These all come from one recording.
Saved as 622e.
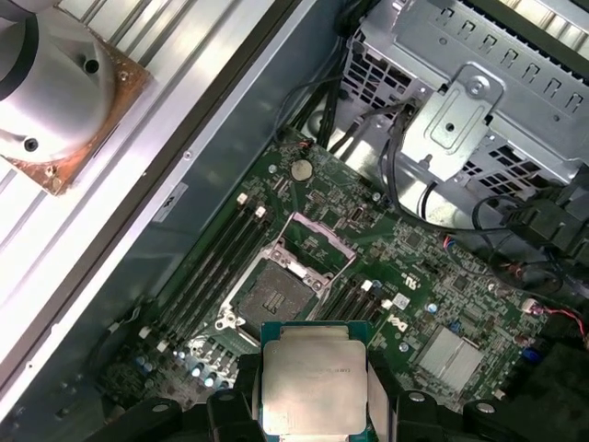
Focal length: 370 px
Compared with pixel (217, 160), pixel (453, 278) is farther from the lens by 92 millimeters.
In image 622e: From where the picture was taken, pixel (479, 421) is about 101 millimeters away.
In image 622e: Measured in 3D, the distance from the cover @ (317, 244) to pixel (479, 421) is 244 millimeters.
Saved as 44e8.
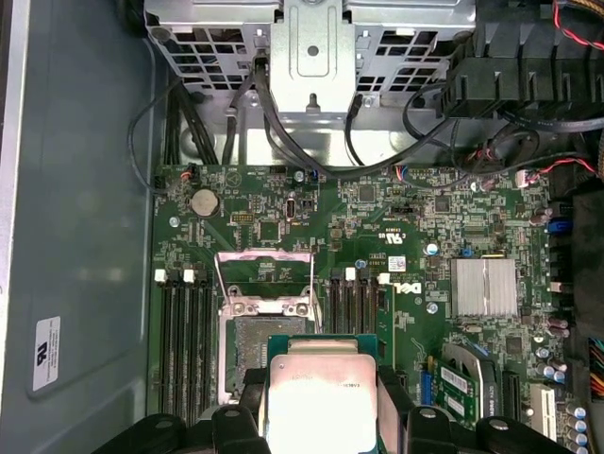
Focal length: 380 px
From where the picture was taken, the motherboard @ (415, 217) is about 285 millimeters away.
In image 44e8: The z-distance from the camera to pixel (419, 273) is 282 millimeters.
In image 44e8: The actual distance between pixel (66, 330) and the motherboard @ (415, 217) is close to 235 millimeters.
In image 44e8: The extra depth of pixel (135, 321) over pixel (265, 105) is 38 millimeters.
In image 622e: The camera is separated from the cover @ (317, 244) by 340 millimeters.
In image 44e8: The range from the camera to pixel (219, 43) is 235 millimeters.
